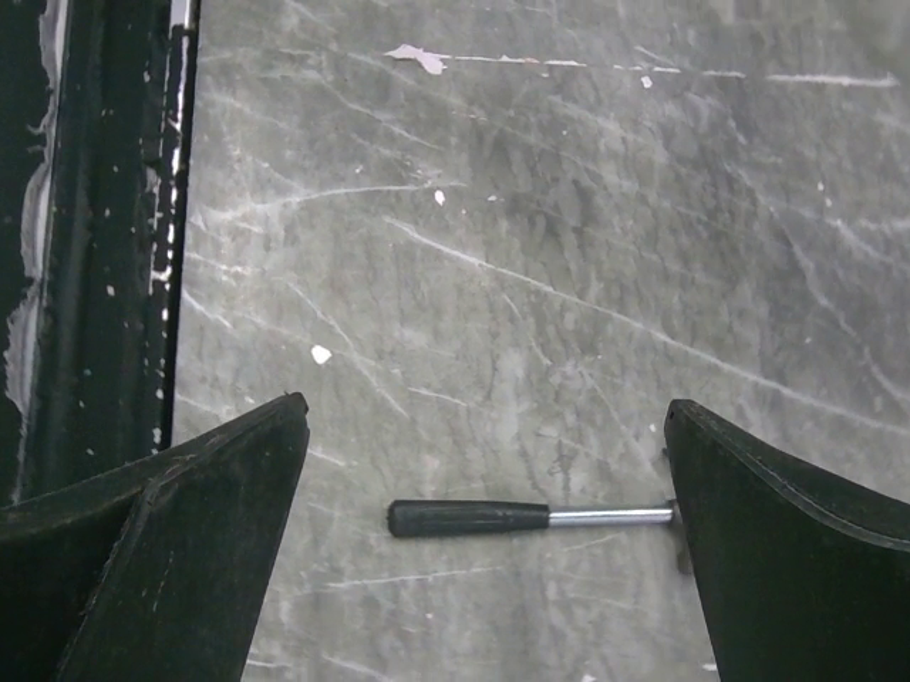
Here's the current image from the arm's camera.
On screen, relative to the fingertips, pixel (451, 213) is higher.
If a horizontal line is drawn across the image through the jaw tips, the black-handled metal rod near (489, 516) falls below it.
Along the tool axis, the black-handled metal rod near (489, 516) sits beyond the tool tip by 0.050 meters.
